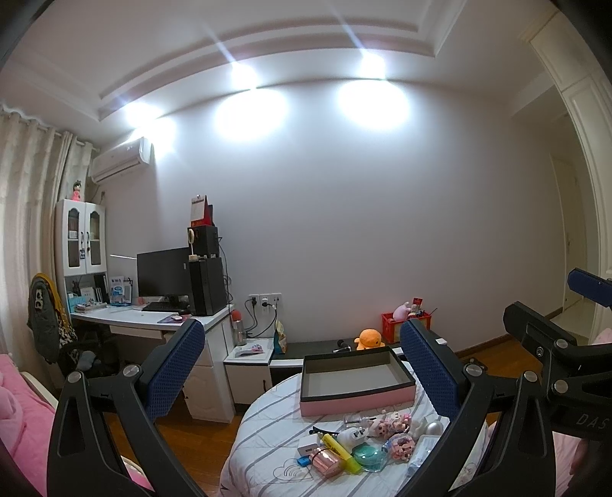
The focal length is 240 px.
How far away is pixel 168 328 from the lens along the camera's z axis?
46.83 inches

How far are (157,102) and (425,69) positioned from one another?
2471mm

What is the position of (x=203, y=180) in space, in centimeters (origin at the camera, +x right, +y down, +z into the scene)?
(-78.6, -57.6, 173.8)

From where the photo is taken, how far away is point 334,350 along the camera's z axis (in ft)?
4.698

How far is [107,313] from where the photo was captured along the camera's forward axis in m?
1.378

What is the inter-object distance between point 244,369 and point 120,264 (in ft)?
5.290

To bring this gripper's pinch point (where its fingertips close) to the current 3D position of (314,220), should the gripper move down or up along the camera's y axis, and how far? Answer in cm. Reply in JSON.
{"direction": "up", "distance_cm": 25.6}

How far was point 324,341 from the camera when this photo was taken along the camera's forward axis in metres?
1.646

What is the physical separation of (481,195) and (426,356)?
2.244 metres

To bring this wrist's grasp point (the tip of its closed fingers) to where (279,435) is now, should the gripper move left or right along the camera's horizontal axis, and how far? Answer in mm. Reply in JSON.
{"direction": "left", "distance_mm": 43}

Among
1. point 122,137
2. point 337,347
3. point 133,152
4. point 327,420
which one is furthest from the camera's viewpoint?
point 122,137

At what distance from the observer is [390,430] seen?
339 millimetres

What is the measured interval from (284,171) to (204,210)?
662 mm

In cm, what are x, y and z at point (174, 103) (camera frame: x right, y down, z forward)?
(-118.9, -139.9, 166.2)

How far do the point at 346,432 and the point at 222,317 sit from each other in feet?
4.134

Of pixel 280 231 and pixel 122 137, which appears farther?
pixel 122 137

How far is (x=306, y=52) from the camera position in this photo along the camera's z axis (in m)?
1.325

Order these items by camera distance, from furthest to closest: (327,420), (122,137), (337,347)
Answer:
(122,137)
(337,347)
(327,420)

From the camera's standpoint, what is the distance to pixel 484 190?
1596mm

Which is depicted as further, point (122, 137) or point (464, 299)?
point (122, 137)

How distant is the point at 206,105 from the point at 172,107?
1.207 feet

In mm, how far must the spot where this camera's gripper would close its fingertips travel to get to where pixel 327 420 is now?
468

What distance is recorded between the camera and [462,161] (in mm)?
1611

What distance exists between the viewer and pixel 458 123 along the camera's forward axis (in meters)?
1.609

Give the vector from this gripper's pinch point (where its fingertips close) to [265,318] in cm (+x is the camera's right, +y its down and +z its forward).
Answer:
(-25.6, 46.0, 155.1)

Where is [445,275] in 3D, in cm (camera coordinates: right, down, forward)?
(116.2, 18.7, 162.1)

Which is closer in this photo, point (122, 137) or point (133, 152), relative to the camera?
point (133, 152)
